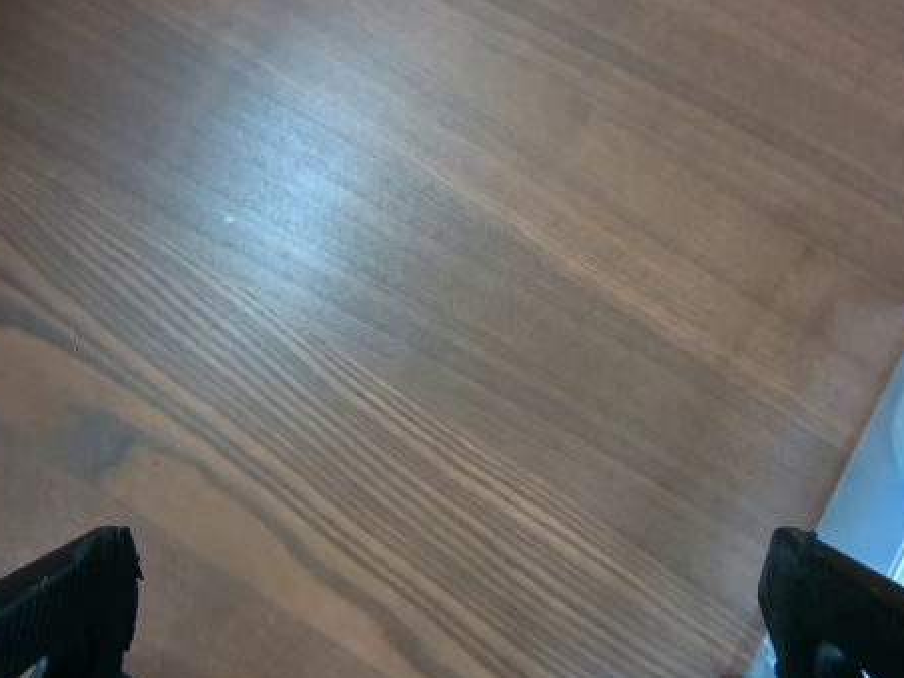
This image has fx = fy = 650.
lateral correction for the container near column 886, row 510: right
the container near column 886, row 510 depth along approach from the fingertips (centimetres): 19.6
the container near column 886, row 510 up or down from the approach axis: down
